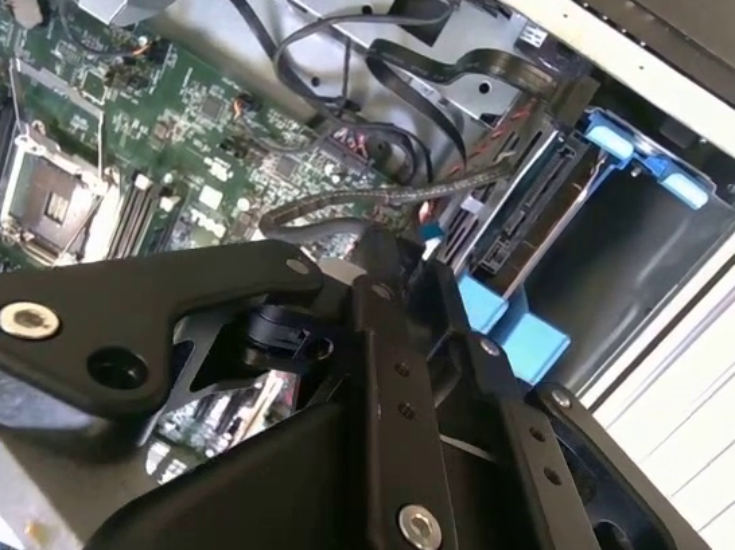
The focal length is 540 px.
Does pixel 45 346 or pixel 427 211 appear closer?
pixel 45 346

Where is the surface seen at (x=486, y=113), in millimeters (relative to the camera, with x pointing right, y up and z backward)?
(54, 73, -241)

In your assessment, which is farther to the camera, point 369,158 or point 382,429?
point 369,158

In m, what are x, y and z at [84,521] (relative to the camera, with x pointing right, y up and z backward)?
(-0.033, -0.029, -0.062)

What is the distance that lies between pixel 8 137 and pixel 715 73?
41.3 cm

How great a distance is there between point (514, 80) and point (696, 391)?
1.031 feet

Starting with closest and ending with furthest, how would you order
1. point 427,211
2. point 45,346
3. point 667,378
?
point 45,346, point 427,211, point 667,378

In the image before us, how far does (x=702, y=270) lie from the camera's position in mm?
179

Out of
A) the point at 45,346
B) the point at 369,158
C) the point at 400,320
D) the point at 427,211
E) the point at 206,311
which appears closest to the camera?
the point at 45,346

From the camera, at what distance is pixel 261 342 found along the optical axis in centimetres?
10.9

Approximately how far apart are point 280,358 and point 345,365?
0.019 metres

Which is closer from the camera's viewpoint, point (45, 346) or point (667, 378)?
point (45, 346)

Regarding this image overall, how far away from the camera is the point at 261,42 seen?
1.075 ft

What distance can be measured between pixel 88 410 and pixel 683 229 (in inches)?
8.55

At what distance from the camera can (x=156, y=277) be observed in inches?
3.47

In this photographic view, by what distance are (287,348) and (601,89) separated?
0.141m

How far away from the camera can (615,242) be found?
0.264m

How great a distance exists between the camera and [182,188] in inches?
14.36

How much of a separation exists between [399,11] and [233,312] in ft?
0.600

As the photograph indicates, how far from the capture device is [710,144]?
175mm

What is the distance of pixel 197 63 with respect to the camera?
336mm

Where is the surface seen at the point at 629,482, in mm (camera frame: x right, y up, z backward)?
(49, -39, -96)

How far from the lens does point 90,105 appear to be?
1.174 ft
